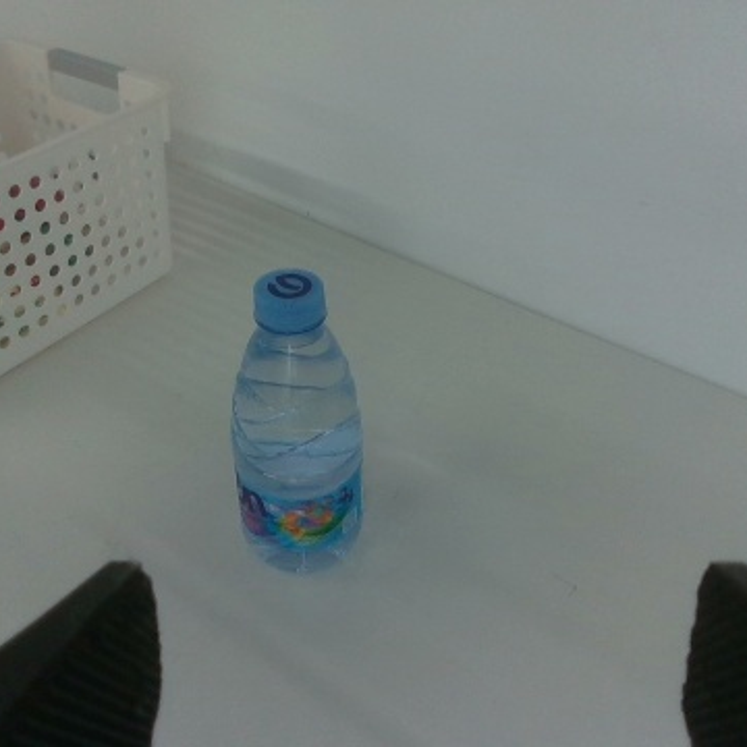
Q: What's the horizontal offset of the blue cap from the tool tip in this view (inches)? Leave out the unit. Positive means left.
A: 1.9
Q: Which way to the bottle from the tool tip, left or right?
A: left
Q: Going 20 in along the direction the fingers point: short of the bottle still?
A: no
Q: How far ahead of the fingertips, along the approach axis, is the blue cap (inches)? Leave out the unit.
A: 11.7
